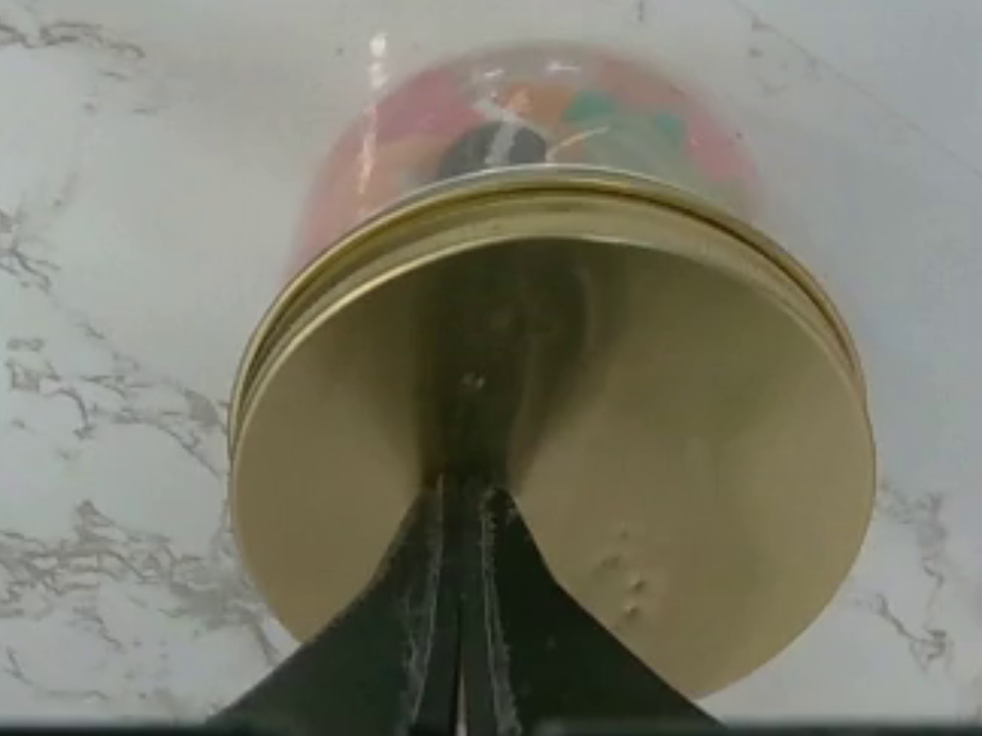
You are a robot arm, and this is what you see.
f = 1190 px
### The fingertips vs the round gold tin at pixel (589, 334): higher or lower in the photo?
In the photo, the fingertips appear lower than the round gold tin at pixel (589, 334).

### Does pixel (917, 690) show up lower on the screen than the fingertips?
Yes.

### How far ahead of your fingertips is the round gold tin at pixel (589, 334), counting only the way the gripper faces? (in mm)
It's 10 mm.

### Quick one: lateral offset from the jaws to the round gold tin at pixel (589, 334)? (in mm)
15 mm to the right or so.

